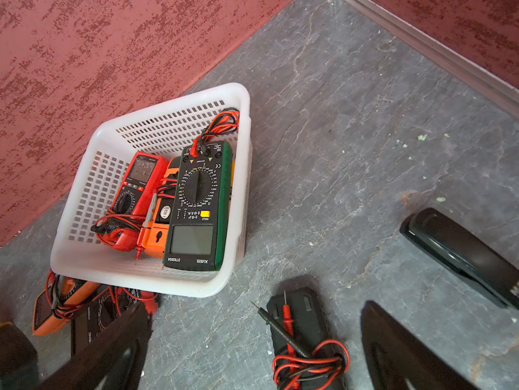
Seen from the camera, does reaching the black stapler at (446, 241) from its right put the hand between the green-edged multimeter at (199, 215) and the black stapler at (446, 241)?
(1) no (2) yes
(1) no
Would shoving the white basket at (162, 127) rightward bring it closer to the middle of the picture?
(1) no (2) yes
(2) yes
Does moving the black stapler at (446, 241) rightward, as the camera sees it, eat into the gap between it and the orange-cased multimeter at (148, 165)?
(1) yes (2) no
(2) no
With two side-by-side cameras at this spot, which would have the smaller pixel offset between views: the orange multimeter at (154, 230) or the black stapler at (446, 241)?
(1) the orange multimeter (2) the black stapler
(1) the orange multimeter
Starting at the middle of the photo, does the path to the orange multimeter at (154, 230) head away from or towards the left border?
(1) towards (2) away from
(1) towards
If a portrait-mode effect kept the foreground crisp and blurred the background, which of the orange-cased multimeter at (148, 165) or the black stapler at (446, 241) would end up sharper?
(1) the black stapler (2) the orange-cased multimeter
(1) the black stapler
